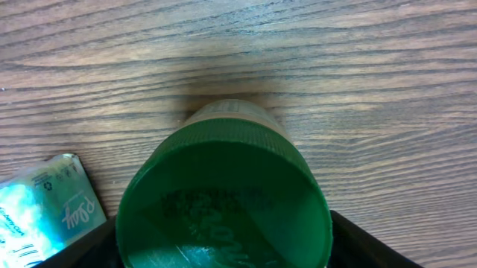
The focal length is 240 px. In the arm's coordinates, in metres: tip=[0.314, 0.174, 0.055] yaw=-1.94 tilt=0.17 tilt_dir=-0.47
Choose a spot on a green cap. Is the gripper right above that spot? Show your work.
Green cap: at (224, 208)
Where the gripper would land: (236, 221)
Offset right in the image ≈ -0.003 m
Offset up in the image ≈ 0.020 m
Image right, in the arm's axes = (cos(yaw), sin(yaw)) = (cos(-1.94), sin(-1.94)) = (-0.361, -0.933)
Image up, in the arm's axes = (-sin(yaw), cos(yaw)) = (0.933, -0.361)
Move = offset right × image right + offset up × image up = -0.003 × (-0.361, -0.933) + 0.020 × (0.933, -0.361) = (0.020, -0.004) m
New position = tip + move = (0.314, 0.174) + (0.020, -0.004) = (0.334, 0.170) m
Distance to move = √(0.020² + (-0.004)²) = 0.02040 m
Lined up (within 0.02 m)? 0.02040 ≥ 0.02, so no
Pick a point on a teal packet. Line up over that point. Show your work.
Teal packet: at (52, 212)
Where the gripper would land: (236, 221)
Offset right in the image ≈ -0.092 m
Offset up in the image ≈ -0.012 m (as if seen from straight overhead; perspective puts the point's pixel above the landing spot)
Image right, in the arm's axes = (cos(yaw), sin(yaw)) = (cos(-1.94), sin(-1.94)) = (-0.361, -0.933)
Image up, in the arm's axes = (-sin(yaw), cos(yaw)) = (0.933, -0.361)
Move = offset right × image right + offset up × image up = -0.092 × (-0.361, -0.933) + (-0.012) × (0.933, -0.361) = (0.022, 0.090) m
New position = tip + move = (0.314, 0.174) + (0.022, 0.090) = (0.336, 0.264) m
Distance to move = √(0.022² + 0.090²) = 0.093 m
Lined up to begin with (within 0.02 m)? 0.093 ≥ 0.02, so no
